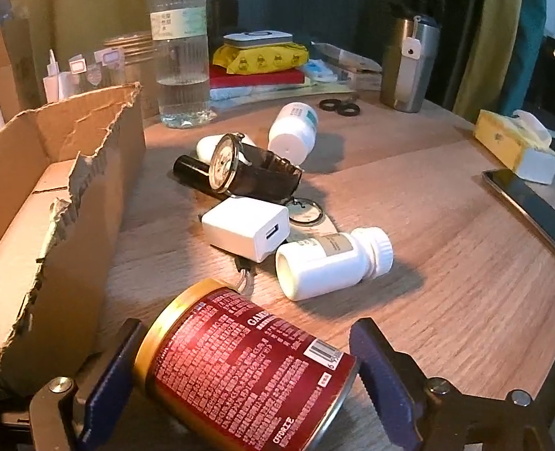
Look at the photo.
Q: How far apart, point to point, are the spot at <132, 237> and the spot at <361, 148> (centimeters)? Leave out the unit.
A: 24.8
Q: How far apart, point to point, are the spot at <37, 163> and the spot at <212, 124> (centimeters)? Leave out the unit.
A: 20.2
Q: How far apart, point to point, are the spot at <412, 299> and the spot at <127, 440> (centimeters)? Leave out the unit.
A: 17.1
